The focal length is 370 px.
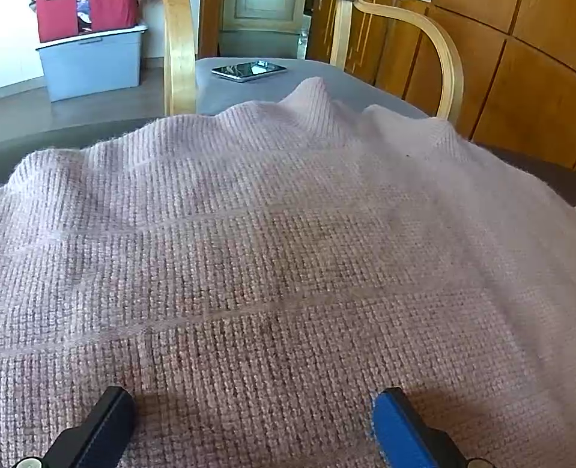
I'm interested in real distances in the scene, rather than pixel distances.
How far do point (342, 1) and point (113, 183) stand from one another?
0.889 meters

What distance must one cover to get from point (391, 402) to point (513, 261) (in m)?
0.144

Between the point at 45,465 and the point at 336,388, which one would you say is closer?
the point at 45,465

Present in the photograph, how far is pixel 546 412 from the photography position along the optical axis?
116 mm

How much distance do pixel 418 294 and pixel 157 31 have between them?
2.371 metres

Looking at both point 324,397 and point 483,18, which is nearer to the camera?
point 324,397

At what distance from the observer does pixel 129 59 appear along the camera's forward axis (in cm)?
166.8

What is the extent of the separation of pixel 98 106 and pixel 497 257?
1.845 metres

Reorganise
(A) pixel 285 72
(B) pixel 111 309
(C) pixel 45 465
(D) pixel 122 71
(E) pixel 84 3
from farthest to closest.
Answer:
(D) pixel 122 71 > (E) pixel 84 3 > (A) pixel 285 72 > (B) pixel 111 309 > (C) pixel 45 465

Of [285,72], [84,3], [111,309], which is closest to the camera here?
[111,309]

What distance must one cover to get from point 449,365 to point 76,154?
0.226 m

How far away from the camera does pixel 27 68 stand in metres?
1.676

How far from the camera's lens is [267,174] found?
20.4 centimetres

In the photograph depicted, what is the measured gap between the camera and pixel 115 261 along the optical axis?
140 mm

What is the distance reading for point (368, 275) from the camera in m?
0.157

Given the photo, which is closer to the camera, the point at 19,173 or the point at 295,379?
the point at 295,379

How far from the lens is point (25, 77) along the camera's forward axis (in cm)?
170.3

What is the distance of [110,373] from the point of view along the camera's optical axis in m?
0.104

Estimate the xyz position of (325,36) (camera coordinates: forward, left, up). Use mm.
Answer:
(2349, -293, 1405)

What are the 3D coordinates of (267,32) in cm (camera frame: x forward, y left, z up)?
(301.9, 13.9, 185.9)

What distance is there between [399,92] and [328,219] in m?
1.503

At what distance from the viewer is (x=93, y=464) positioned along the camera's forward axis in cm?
6.6

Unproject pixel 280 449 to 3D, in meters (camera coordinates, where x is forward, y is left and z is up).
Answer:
(0.096, 0.001, -0.063)
